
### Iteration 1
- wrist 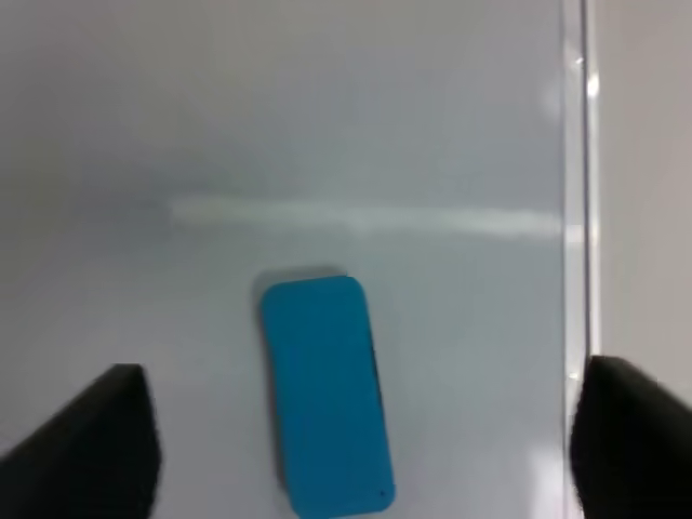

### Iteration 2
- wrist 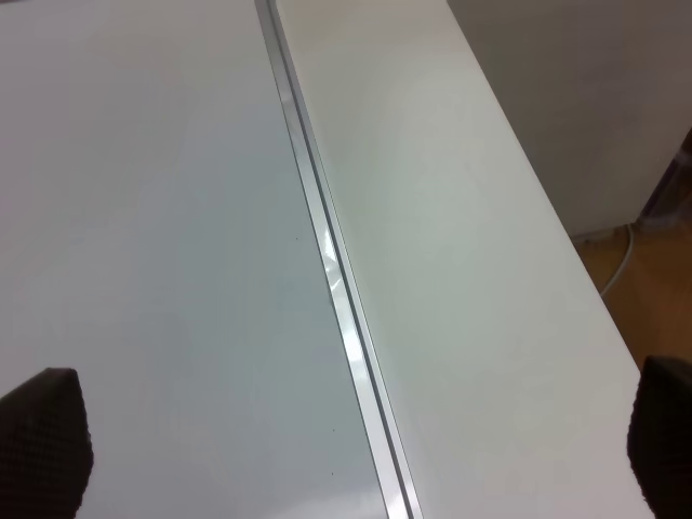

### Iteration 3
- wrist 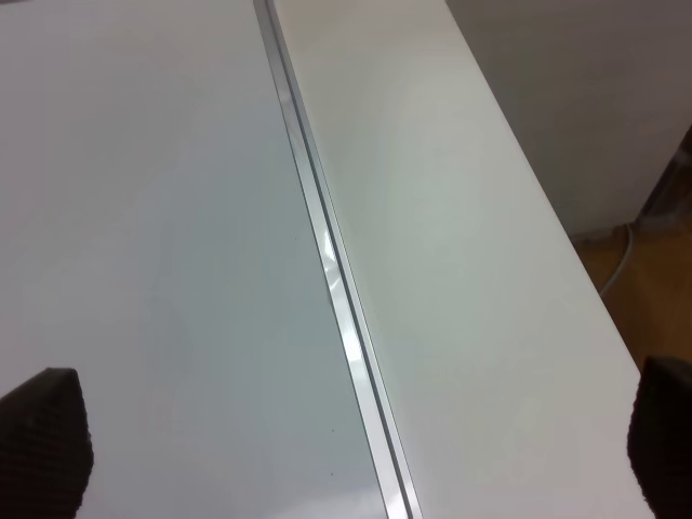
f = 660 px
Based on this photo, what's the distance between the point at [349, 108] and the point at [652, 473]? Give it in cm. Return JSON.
{"value_cm": 43.2}

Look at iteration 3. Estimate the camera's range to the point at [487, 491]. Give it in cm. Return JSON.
{"value_cm": 34.5}

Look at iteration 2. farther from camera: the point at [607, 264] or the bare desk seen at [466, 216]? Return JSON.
{"value": "point at [607, 264]"}

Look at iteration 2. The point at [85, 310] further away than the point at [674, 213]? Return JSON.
{"value": false}

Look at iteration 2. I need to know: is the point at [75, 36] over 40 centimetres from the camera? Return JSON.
{"value": true}

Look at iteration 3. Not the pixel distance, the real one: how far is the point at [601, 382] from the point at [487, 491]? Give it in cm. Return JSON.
{"value_cm": 9.8}

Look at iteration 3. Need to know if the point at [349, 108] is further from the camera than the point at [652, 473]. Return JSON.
{"value": true}

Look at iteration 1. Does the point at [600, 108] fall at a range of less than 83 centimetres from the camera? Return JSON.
{"value": true}

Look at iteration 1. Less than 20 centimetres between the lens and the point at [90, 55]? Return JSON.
{"value": false}

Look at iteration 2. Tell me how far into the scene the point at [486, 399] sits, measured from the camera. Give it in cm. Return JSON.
{"value_cm": 37.5}

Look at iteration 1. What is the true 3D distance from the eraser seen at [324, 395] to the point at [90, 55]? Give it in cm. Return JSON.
{"value_cm": 21.2}

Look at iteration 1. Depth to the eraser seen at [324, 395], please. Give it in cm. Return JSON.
{"value_cm": 31.1}

